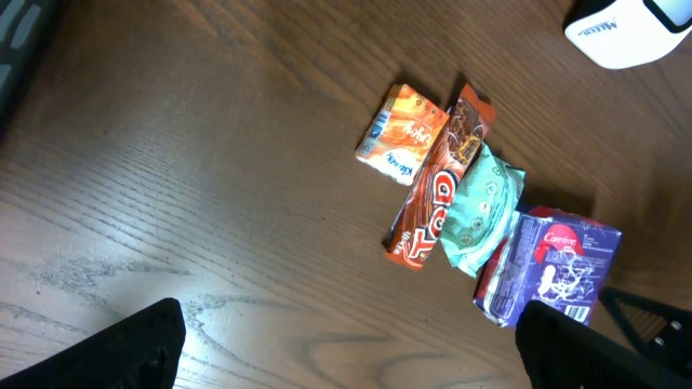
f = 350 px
- The spot at pixel (29, 29) and the spot at pixel (371, 106): how much farther off is the second one?
- Roughly 98 millimeters farther from the camera.
- The spot at pixel (92, 340) and the spot at pixel (7, 160): how much farther off is the second one?
- Roughly 173 millimeters farther from the camera.
- What depth does the camera see the spot at pixel (92, 170) at?
- Roughly 259 millimeters.
- If you stretched a string from the spot at pixel (7, 160) straight to the spot at pixel (285, 43), how long would it be?
- They're about 215 millimeters apart.
- If I'm looking through this camera, how far away is the spot at pixel (285, 43)?
- The spot at pixel (285, 43) sits about 279 millimeters away.
- Can you tell how far the spot at pixel (40, 201) is from the camera?
- 254 millimeters, roughly.
